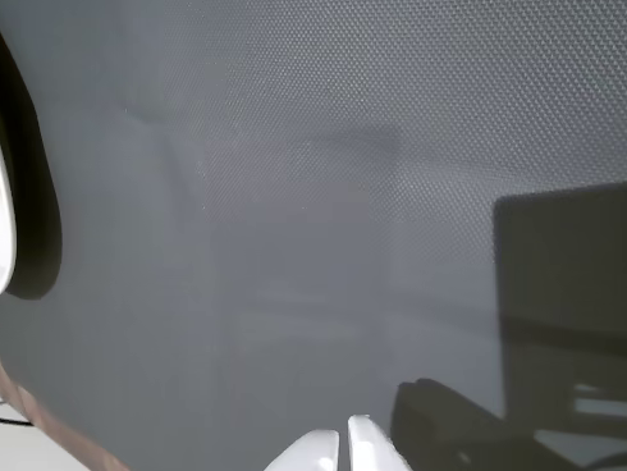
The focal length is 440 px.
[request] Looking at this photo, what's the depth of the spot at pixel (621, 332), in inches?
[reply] 4
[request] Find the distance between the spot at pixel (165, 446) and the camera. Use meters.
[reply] 0.23
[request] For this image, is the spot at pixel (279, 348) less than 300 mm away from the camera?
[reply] yep
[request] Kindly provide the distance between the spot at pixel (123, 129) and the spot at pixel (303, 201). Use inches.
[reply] 3
